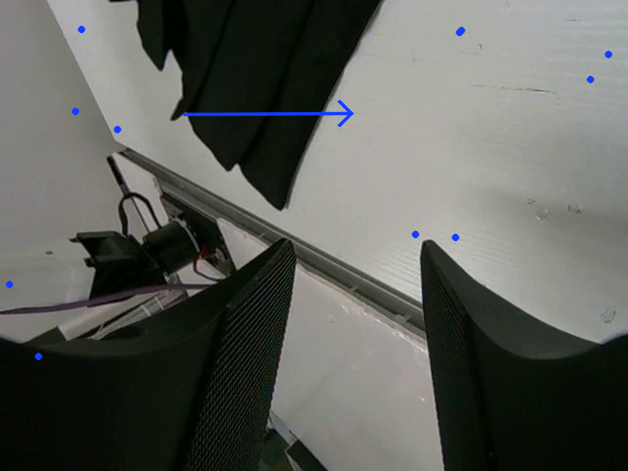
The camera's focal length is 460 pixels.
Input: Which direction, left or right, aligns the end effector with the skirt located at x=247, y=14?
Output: I'm going with left.
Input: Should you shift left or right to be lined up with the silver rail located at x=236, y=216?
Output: From what I can see, left.
